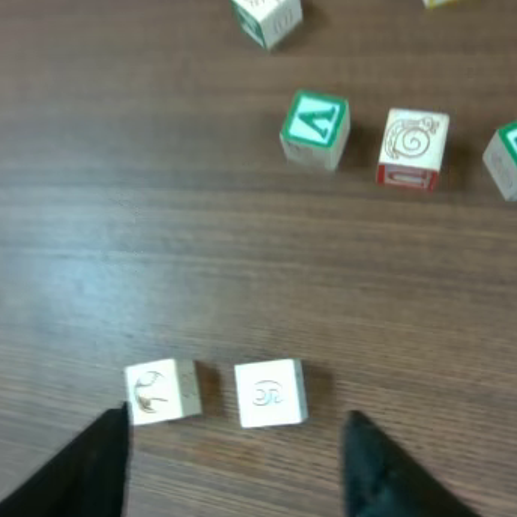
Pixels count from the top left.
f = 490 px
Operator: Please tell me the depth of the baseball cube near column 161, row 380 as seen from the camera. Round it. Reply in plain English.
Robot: I'd say 25 cm.
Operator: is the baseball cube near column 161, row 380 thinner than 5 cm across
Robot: Yep
